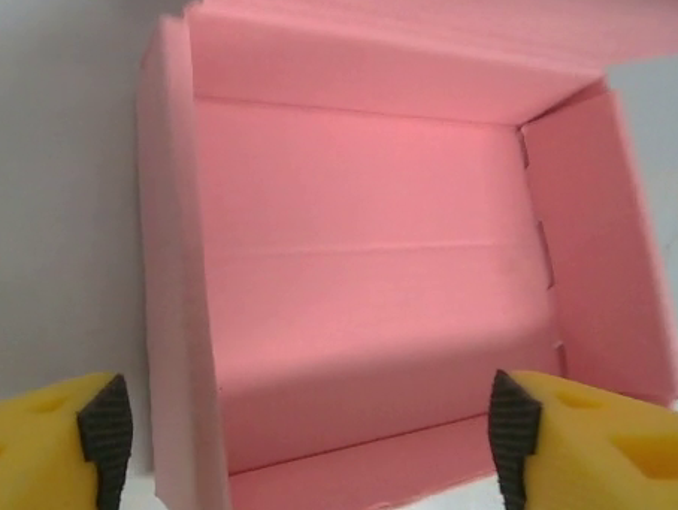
Question: gripper to the pink box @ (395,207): go left or go right?
Answer: Right.

Question: If I'm looking through this camera, how far away is the pink box?
Answer: 19 cm.

